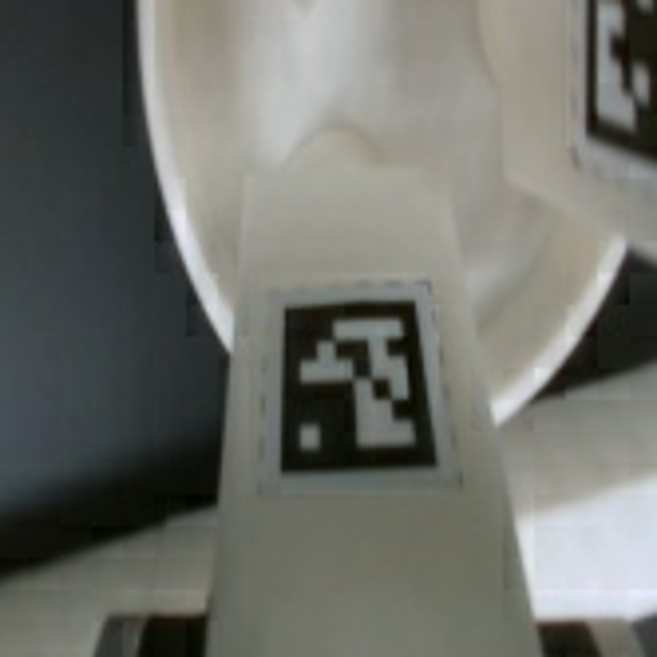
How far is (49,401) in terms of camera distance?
156 mm

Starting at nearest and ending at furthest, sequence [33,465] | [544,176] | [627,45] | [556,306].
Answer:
[627,45], [544,176], [556,306], [33,465]

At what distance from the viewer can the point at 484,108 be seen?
142mm

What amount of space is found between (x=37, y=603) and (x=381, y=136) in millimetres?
100

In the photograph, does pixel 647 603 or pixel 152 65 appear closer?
pixel 152 65

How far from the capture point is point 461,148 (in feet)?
0.47

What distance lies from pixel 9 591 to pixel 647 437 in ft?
0.49

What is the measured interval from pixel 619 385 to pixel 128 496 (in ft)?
0.41

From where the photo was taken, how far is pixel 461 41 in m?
0.14

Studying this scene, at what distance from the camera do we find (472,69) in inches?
5.49

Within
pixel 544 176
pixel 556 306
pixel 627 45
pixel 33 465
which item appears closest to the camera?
pixel 627 45

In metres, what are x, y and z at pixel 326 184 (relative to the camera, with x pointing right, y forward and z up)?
(0.000, 0.105, 0.014)

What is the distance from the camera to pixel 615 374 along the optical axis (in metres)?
0.17

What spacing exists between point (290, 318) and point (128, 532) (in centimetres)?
9.6

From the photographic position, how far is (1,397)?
0.15m

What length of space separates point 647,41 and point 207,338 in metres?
0.10

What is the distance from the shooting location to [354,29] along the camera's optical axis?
13.8 centimetres

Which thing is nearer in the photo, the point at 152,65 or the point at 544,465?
the point at 152,65

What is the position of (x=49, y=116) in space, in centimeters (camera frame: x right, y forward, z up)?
(-6.4, 14.4, 2.7)

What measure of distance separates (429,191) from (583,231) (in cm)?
5.0

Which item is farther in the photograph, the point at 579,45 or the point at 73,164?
the point at 73,164

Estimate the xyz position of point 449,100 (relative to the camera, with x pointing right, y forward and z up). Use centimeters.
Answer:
(2.7, 14.1, 2.9)

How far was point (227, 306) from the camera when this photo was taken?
0.12 m
